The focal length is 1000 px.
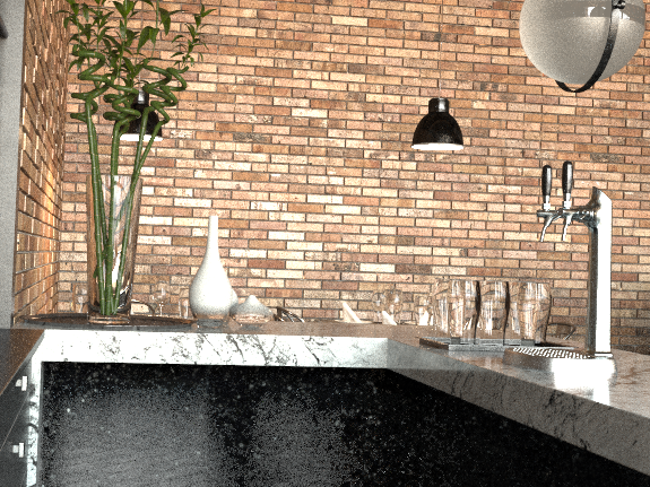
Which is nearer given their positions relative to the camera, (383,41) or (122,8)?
(122,8)

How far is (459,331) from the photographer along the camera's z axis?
308 cm

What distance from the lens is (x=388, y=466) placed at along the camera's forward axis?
358 centimetres

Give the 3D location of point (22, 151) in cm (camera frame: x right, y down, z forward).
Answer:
(-104, -31, 338)

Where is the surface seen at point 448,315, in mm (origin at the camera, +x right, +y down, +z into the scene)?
(376, 222, 3112)

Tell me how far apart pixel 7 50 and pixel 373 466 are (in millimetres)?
1881

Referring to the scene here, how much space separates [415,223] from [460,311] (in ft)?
15.5

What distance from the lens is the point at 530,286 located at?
10.3 ft

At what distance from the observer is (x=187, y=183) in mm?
7385

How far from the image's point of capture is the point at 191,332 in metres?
3.24

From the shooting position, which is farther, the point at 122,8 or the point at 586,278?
the point at 586,278

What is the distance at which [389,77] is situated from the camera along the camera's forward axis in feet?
25.4

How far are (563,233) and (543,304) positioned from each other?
1.91 ft

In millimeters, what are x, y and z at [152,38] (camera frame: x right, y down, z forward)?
(-607, -719, 3482)

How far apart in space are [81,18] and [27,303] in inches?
142

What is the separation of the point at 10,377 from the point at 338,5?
6129mm

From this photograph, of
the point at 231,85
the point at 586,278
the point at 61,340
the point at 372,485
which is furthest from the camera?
the point at 586,278

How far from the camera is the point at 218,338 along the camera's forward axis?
10.7 feet

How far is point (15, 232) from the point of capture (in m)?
3.13

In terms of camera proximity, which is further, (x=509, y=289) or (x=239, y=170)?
(x=239, y=170)

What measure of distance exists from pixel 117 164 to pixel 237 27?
408 cm

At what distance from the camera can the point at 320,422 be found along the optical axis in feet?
11.6

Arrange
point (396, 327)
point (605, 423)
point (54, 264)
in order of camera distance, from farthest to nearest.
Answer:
1. point (54, 264)
2. point (396, 327)
3. point (605, 423)
